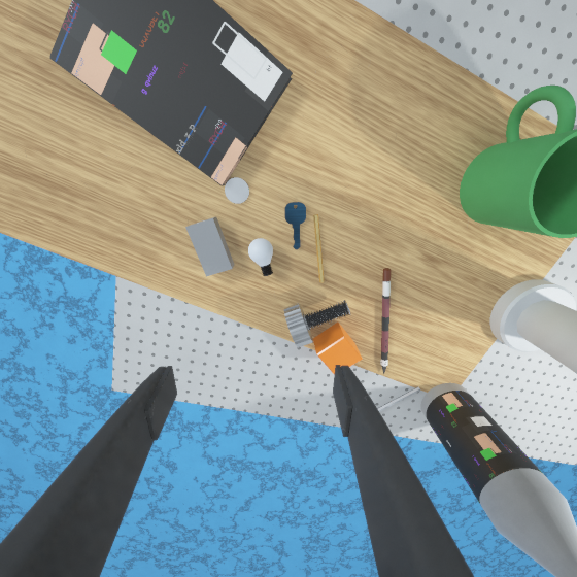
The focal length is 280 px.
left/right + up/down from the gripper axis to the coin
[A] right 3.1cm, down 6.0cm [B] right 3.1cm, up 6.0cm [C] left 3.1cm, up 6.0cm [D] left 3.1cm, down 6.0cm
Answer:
C
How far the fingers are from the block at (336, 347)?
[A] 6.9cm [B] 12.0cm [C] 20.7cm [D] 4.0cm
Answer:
C
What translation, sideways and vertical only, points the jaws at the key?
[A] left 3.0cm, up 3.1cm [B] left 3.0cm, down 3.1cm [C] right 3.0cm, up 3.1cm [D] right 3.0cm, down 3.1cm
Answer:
C
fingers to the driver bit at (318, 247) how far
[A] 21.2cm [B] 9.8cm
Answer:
A
